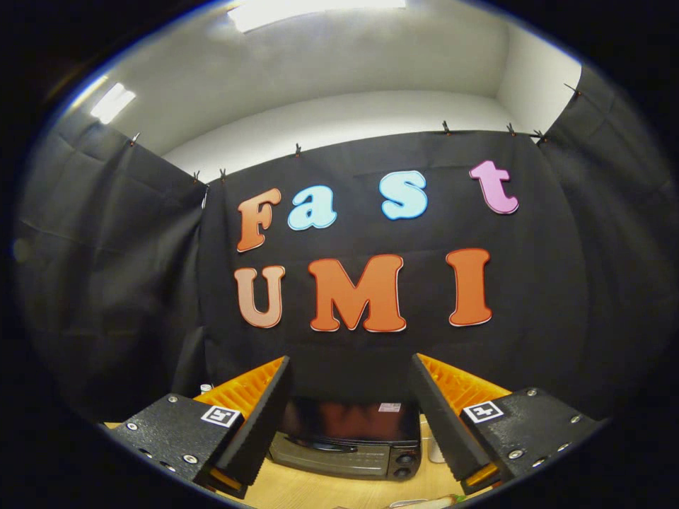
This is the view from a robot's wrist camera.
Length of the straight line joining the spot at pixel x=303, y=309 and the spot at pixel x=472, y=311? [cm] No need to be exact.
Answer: 59 cm
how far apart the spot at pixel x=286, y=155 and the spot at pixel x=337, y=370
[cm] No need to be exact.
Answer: 121 cm
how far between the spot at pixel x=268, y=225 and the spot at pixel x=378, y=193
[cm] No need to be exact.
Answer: 49 cm
